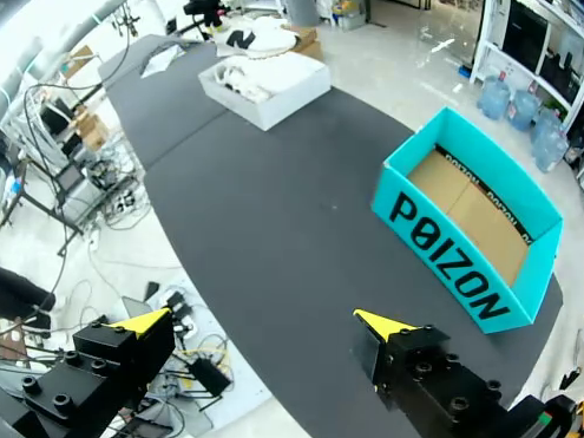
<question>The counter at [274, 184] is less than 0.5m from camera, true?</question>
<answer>No</answer>
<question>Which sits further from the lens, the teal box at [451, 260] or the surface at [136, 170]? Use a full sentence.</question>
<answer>In this photo, of the surface at [136, 170] and the teal box at [451, 260], the more distant one is the surface at [136, 170].</answer>
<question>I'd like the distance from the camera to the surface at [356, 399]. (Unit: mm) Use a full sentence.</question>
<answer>The depth of the surface at [356, 399] is 370mm.</answer>
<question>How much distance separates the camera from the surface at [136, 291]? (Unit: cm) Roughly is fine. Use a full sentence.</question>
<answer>The surface at [136, 291] lies at roughly 134cm from the camera.</answer>
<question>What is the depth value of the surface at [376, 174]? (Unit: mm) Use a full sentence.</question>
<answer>From where the picture was taken, the surface at [376, 174] is about 585mm away.</answer>
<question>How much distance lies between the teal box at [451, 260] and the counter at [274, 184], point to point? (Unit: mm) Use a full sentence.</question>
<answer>As the crow flies, the teal box at [451, 260] to the counter at [274, 184] is 433mm.</answer>
